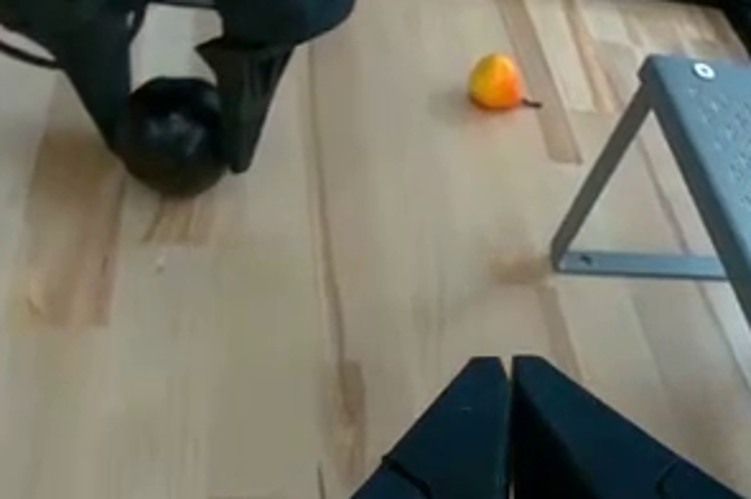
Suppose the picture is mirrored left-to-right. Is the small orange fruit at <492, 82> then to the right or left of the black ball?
Left.
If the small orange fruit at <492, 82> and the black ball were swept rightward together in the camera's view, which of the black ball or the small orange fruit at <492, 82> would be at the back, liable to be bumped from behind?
The black ball.
